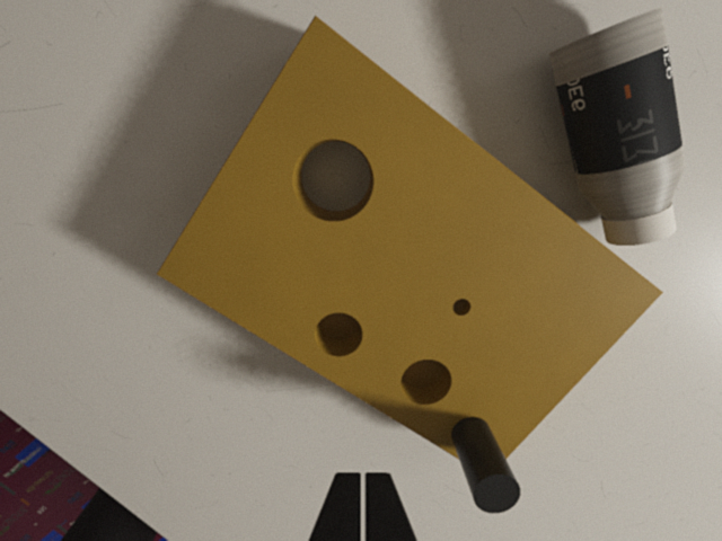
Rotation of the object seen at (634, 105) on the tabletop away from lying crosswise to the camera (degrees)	70
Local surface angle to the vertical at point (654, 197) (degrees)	65
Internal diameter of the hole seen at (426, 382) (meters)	0.03
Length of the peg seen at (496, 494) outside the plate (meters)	0.04
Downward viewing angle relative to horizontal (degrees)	74
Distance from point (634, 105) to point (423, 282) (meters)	0.11
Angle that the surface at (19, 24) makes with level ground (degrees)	0
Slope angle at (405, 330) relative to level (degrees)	0
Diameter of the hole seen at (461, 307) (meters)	0.01
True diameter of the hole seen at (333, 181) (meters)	0.04
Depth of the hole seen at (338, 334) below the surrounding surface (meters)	0.02
